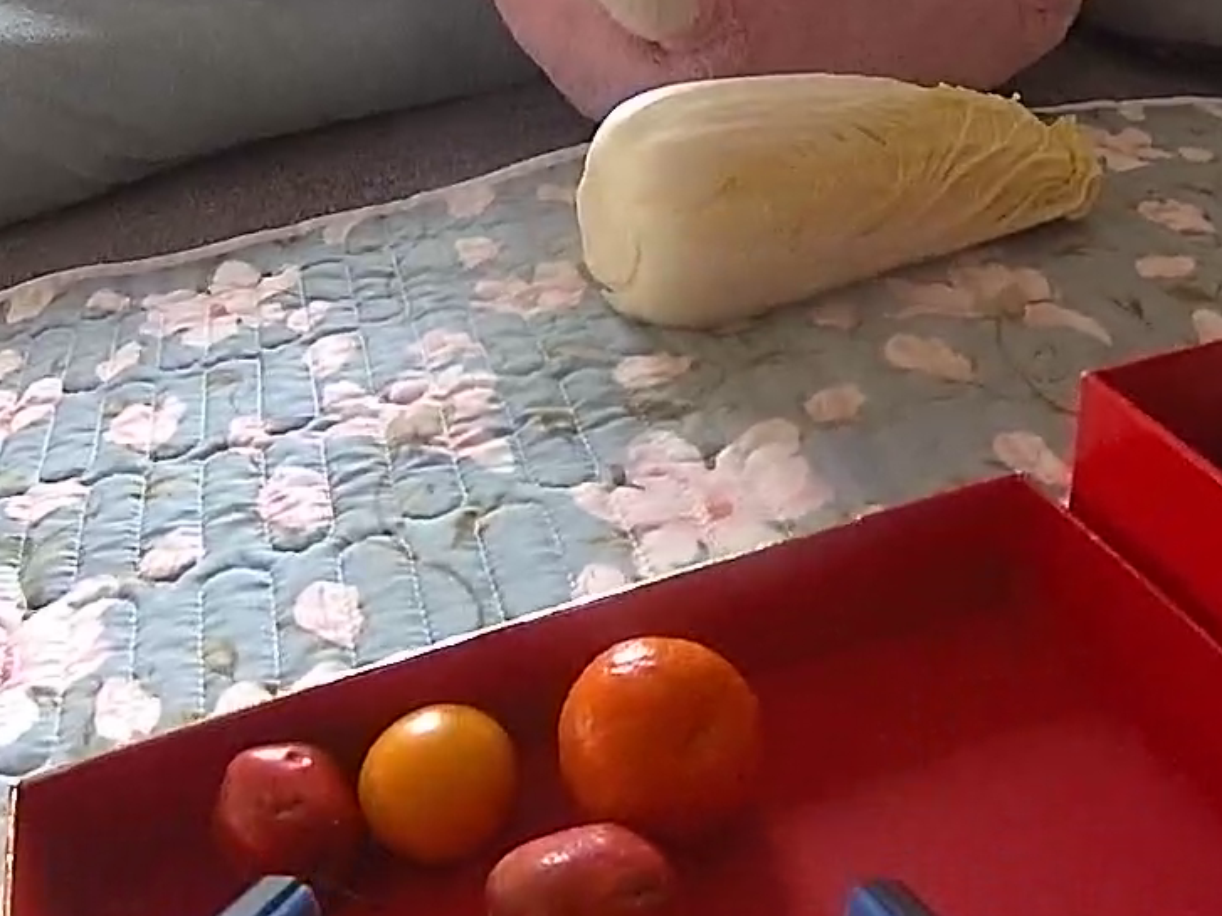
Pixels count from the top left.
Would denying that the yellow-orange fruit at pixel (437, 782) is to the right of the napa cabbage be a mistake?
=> no
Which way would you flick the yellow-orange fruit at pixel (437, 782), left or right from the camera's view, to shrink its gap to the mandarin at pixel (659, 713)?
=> right
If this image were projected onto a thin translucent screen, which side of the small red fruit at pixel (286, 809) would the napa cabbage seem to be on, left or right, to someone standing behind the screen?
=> left
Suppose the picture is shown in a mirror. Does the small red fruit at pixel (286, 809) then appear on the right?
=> yes
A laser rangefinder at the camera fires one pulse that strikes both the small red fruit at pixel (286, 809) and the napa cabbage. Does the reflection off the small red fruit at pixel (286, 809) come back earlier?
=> yes
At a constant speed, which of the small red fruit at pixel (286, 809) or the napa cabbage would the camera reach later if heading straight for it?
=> the napa cabbage
